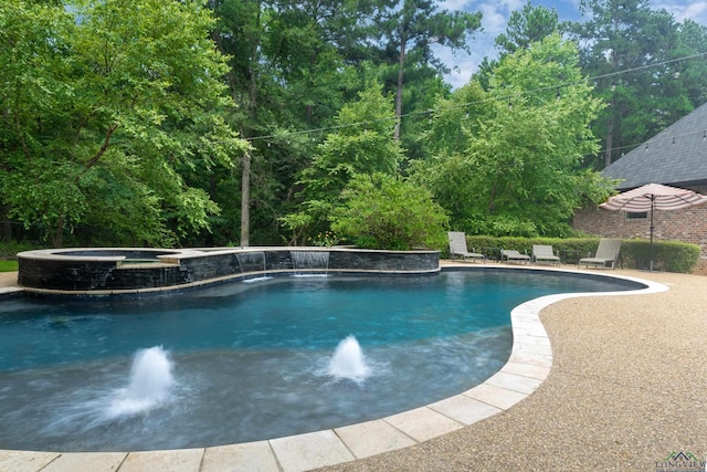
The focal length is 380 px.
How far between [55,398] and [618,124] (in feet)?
116

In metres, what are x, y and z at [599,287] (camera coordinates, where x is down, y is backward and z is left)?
(1.44, -10.65, -6.82)

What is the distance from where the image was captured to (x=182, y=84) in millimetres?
12625

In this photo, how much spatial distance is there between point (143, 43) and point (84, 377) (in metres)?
9.82

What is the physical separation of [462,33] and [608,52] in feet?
48.6

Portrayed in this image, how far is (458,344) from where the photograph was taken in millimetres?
5629

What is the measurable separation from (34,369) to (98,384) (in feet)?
3.53

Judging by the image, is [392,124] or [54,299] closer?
[54,299]

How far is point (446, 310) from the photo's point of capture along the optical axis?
7.90 m

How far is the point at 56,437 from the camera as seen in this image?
10.00 ft

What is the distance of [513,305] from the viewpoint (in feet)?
27.1

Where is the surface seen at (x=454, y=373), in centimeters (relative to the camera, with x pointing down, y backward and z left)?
(160, -449, -118)

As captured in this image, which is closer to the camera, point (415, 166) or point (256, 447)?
point (256, 447)

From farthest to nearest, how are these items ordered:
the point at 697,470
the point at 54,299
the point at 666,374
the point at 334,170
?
the point at 334,170 > the point at 54,299 > the point at 666,374 > the point at 697,470

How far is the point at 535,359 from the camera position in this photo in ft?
13.4

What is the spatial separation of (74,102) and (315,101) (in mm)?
11521

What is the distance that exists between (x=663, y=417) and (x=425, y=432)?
181 centimetres

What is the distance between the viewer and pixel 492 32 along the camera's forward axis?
3109 centimetres

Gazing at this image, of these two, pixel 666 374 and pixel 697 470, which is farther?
pixel 666 374

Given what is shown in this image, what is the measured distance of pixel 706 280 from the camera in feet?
36.0

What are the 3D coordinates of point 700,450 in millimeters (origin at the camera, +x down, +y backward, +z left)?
(1341, -2400, -2173)

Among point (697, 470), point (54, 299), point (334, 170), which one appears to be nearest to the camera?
point (697, 470)

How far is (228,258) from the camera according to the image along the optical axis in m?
10.1
